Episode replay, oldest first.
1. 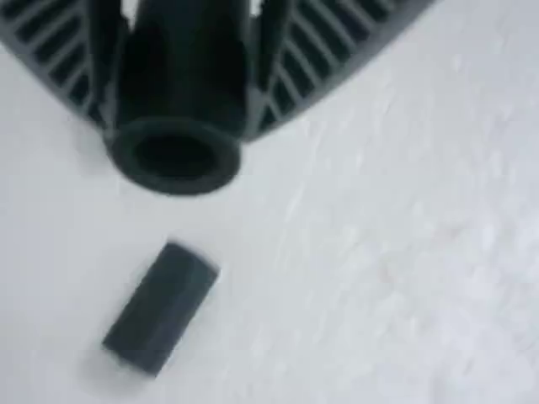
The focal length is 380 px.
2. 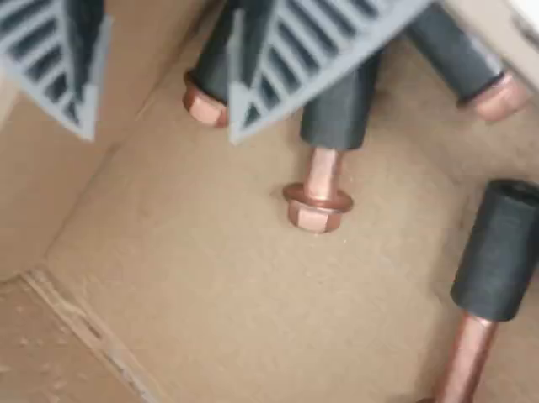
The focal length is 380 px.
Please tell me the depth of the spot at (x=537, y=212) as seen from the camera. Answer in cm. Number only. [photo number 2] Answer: 9.9
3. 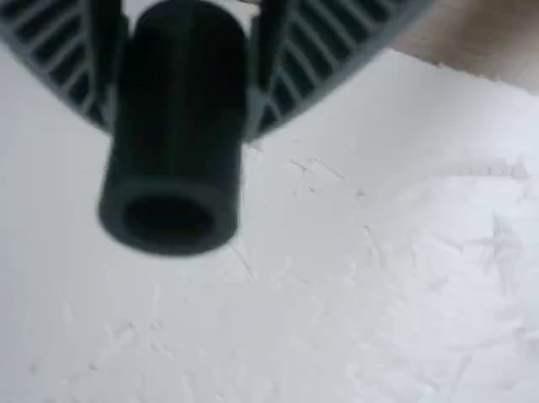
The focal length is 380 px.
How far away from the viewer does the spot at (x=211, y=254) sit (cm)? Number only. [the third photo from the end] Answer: 24.8
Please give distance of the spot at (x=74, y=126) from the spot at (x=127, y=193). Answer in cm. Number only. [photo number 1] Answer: 5.2
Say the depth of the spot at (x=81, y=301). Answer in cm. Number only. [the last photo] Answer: 27.3
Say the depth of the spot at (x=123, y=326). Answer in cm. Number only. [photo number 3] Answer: 27.5
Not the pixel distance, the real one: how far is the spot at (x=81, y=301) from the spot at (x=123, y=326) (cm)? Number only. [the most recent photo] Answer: 3.5
